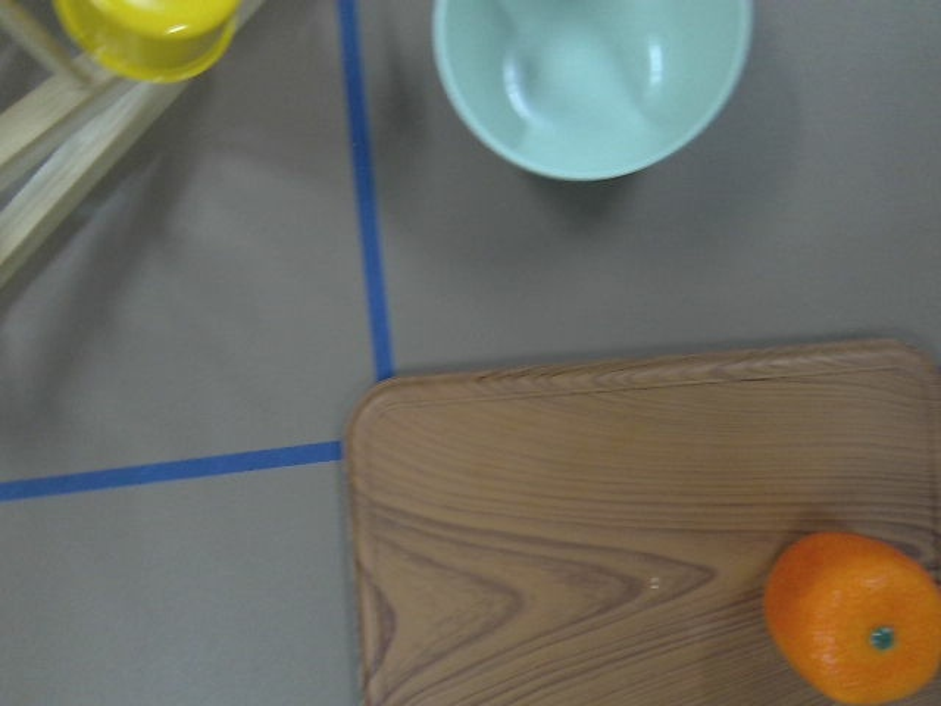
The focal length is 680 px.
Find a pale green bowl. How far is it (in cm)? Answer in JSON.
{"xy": [580, 88], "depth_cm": 34.7}
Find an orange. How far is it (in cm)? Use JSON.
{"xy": [850, 606], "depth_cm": 28.7}
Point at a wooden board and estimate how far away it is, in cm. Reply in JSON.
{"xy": [569, 530], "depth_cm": 33.9}
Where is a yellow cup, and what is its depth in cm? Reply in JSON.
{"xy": [149, 40], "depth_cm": 26.4}
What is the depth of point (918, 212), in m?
0.34
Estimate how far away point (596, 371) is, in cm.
34.0
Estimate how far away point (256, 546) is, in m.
0.35
